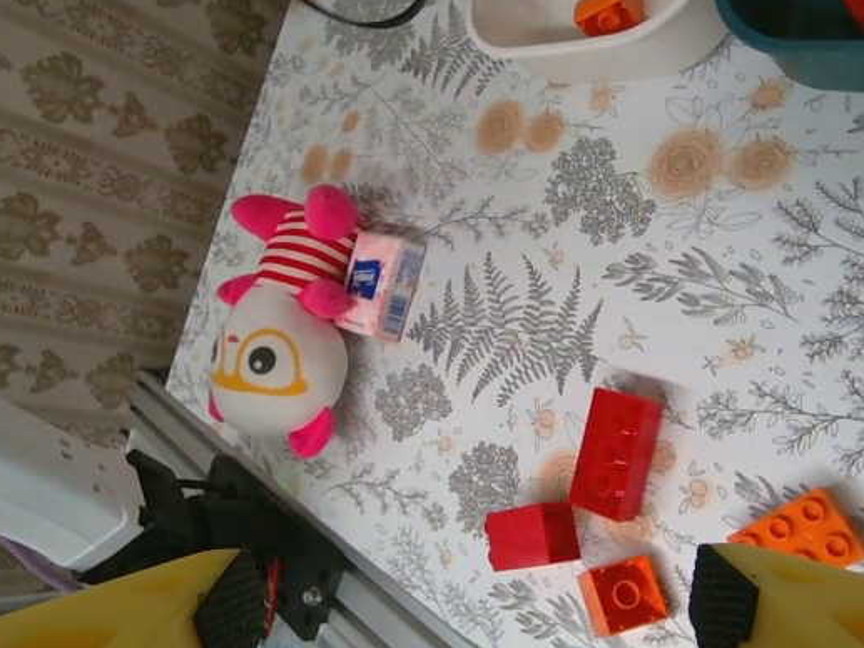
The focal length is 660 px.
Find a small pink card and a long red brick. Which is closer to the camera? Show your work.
Small pink card: pixel (385, 283), depth ≈ 46.6 cm
Long red brick: pixel (617, 451), depth ≈ 33.5 cm
Depths: 33.5 < 46.6
Closer: long red brick
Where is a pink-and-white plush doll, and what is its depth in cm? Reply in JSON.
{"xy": [281, 346], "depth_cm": 46.5}
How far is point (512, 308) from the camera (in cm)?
42.4
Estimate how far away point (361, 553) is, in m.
0.469
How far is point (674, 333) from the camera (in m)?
0.350
